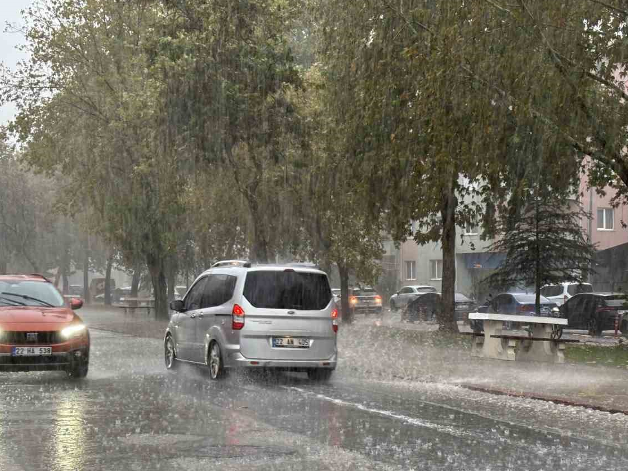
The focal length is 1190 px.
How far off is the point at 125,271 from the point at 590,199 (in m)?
27.5

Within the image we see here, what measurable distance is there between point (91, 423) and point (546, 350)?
12.8 m

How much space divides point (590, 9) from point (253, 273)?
10.2 metres

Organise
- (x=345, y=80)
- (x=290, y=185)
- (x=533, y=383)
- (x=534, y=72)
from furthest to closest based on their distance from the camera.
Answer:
1. (x=290, y=185)
2. (x=345, y=80)
3. (x=534, y=72)
4. (x=533, y=383)

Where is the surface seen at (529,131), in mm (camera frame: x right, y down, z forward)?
(4233, -2037, 23396)

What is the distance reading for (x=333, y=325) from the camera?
18.9 m

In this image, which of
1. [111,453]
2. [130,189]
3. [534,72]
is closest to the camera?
[111,453]

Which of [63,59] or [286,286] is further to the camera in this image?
[63,59]

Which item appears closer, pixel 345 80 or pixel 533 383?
pixel 533 383

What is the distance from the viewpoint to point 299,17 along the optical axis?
33286 mm

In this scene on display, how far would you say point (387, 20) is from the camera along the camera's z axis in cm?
2534

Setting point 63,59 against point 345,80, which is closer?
point 345,80

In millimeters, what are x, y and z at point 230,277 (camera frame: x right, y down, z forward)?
(-1339, 667, 18877)

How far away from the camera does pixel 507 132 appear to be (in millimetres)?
23717

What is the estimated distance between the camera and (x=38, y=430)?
11.8m

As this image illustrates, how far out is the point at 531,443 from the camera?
11189mm

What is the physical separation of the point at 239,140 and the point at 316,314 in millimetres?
14953

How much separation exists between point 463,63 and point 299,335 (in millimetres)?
7657

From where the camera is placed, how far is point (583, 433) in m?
12.1

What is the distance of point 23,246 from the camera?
79038 mm

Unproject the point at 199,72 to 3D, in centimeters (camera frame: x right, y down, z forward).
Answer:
(-302, -432, 3143)

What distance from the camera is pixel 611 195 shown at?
7232 cm

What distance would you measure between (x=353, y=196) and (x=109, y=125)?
46.4 ft
